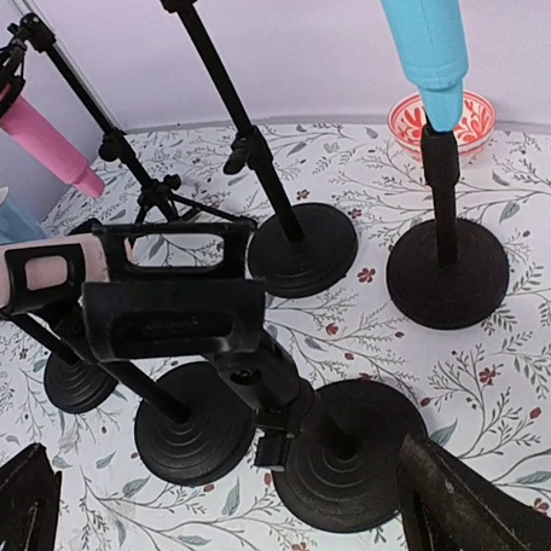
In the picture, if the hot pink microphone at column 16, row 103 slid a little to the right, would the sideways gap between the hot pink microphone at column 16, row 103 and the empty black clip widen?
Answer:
No.
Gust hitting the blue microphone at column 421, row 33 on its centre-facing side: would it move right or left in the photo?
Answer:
Right.
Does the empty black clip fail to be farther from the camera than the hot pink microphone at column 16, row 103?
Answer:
Yes.
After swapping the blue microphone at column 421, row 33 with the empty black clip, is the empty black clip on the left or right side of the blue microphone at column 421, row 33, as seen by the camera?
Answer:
Right.
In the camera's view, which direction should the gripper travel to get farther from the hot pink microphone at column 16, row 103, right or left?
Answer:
Right.
